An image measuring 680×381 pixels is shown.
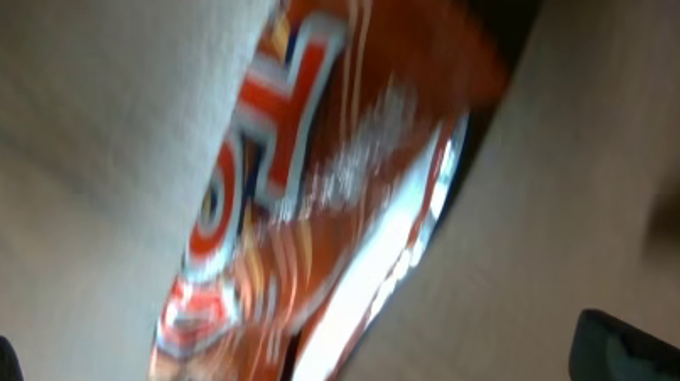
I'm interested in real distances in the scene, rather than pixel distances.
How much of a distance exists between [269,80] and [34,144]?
105 millimetres

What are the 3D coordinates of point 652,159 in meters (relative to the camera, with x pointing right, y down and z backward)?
(0.058, -0.006, -0.108)

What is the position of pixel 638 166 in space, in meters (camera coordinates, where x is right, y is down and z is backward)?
(0.056, -0.005, -0.110)

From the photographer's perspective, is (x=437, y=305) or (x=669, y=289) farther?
(x=437, y=305)

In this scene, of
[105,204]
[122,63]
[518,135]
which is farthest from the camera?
[105,204]

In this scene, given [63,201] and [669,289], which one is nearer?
[669,289]

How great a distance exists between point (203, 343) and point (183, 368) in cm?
1.4

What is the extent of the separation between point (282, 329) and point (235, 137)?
0.167 ft

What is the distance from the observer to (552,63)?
0.105m

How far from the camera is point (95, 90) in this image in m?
0.143

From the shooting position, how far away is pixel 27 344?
0.222 metres

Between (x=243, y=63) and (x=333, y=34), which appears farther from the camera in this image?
(x=243, y=63)

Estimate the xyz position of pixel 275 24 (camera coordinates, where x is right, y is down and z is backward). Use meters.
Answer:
(-0.012, -0.030, -0.099)

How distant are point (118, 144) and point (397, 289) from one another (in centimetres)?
8.7

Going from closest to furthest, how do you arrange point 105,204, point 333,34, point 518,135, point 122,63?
point 333,34
point 518,135
point 122,63
point 105,204

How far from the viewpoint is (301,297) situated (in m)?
0.121

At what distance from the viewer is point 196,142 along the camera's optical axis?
14.1cm

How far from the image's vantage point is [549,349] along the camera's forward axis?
137 millimetres

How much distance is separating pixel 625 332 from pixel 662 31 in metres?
0.051

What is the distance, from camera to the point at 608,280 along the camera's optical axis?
0.123 m

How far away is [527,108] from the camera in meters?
0.111

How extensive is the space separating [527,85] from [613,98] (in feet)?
0.049

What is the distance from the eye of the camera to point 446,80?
0.088 meters
